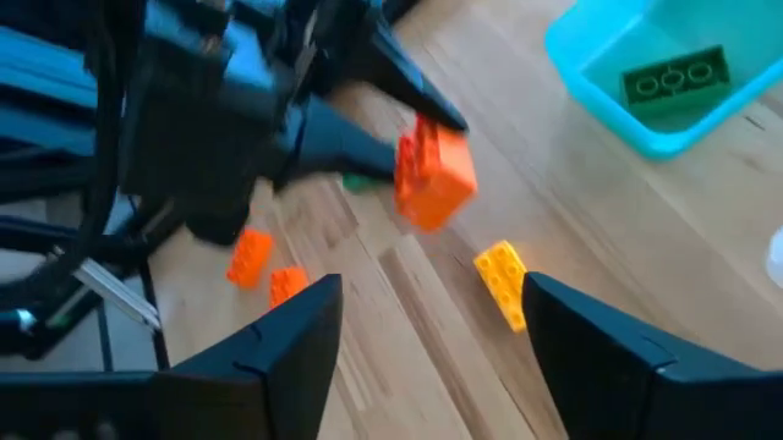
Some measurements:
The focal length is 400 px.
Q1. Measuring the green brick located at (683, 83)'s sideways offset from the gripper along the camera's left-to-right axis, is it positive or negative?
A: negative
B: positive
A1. B

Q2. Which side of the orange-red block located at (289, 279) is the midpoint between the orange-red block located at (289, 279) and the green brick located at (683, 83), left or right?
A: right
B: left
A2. A

